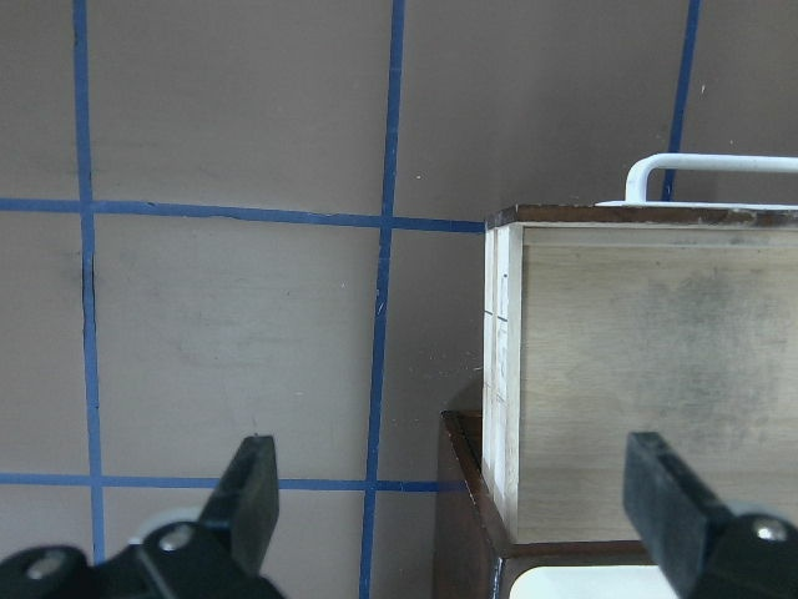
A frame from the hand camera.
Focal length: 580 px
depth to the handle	35.3 centimetres
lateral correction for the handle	Right
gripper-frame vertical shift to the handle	Up 7.9 centimetres
